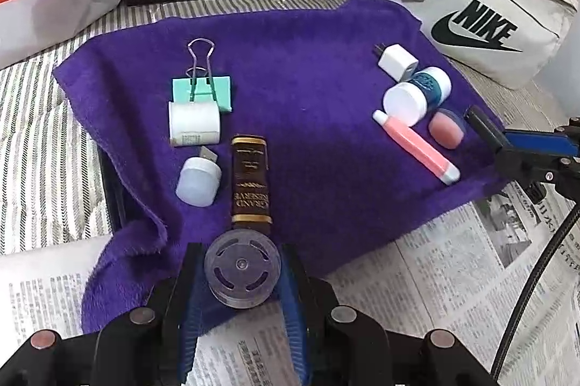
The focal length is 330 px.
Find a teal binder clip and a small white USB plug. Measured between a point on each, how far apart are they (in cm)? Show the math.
Teal binder clip: at (200, 86), depth ≈ 22.7 cm
Small white USB plug: at (199, 180), depth ≈ 18.3 cm
Gap across the image ≈ 6.5 cm
Depth gap = 22.7 − 18.3 = 4.4 cm
Distance = √(gap across the image² + depth gap²) = √(6.5² + 4.4²) = 7.8 cm
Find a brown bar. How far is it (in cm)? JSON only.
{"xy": [252, 183], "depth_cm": 19.8}
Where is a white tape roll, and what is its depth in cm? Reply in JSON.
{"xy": [193, 122], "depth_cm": 19.9}
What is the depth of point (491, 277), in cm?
19.5
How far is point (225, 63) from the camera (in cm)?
26.7
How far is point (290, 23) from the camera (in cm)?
27.8
